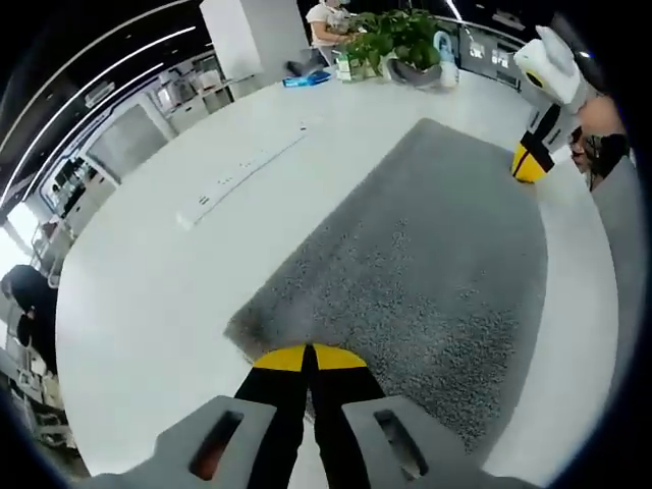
**From the viewpoint of this shot, is pixel x=479, y=274 under 6cm away?**
nope

**quick q: pixel x=458, y=279 under 8cm from the cam?**
nope

**I need the actual distance from pixel x=368, y=354 to pixel x=416, y=86, not the on-screen one. Answer in cm. No need to be exact.**
65cm

**What is the distance between the camera and pixel x=368, y=354 in cm? No need to be exact.**
10cm

